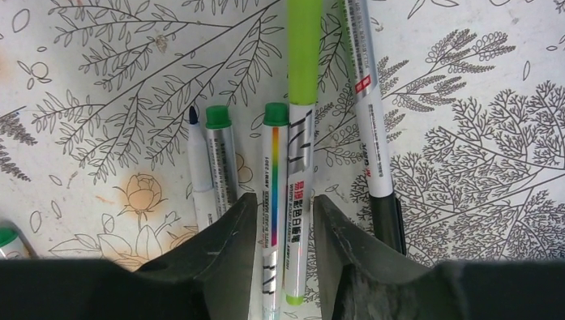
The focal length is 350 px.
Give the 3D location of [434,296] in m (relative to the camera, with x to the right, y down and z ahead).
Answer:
(0.016, 0.014, 0.036)

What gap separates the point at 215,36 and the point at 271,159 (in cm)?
5.3

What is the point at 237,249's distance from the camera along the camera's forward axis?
95 millimetres

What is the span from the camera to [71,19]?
0.134 metres

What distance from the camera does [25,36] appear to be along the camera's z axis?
137 mm

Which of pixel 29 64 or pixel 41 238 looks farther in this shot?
pixel 41 238

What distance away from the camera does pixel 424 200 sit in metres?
0.159

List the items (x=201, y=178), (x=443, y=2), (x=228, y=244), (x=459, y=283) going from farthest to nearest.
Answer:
(x=201, y=178), (x=443, y=2), (x=228, y=244), (x=459, y=283)

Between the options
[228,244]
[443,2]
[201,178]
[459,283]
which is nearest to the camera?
[459,283]

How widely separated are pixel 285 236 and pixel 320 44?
0.083 m

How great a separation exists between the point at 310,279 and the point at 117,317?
149mm

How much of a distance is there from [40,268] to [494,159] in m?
0.166

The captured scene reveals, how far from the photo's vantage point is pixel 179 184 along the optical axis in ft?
0.518

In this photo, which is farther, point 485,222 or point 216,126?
point 485,222

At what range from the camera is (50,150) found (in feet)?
0.503

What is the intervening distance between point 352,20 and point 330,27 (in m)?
0.013

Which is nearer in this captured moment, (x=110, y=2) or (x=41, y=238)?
(x=110, y=2)

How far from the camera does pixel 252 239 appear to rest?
127 millimetres

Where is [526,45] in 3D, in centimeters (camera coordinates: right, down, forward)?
(9.6, -4.5, 13.5)

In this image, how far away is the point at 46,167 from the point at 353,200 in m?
0.138

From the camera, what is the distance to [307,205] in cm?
15.2

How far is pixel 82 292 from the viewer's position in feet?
0.108

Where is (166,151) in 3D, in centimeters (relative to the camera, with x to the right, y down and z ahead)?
(-5.0, -0.4, 15.3)
